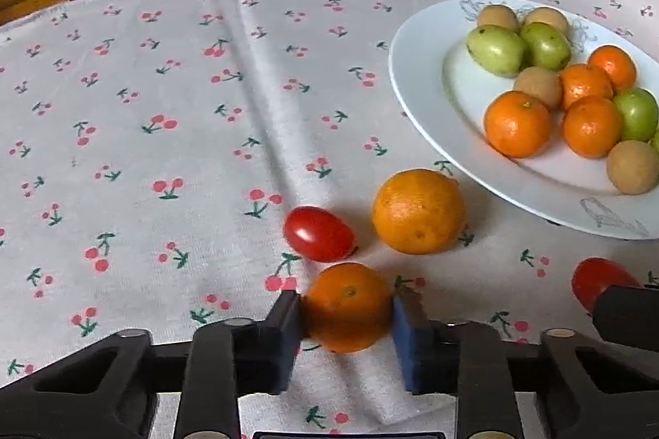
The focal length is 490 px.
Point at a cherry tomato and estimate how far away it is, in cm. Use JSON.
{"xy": [315, 232], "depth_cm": 17.9}
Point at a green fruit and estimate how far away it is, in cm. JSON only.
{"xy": [497, 49], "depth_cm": 25.4}
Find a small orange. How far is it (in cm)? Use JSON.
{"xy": [595, 119], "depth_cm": 21.3}
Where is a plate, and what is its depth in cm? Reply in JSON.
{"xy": [446, 93], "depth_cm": 24.7}
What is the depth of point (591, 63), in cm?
25.5
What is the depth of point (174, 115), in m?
0.236
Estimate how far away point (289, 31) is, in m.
0.288
